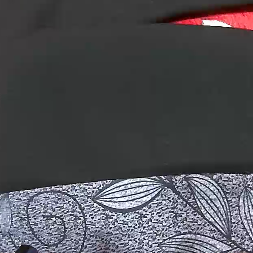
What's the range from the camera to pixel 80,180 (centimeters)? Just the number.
17.7
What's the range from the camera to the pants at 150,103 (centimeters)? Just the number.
17.6
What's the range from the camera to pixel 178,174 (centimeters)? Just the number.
16.5
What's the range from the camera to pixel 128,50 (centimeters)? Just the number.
18.8
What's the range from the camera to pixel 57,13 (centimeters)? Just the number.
22.0
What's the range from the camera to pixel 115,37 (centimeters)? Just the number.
19.3
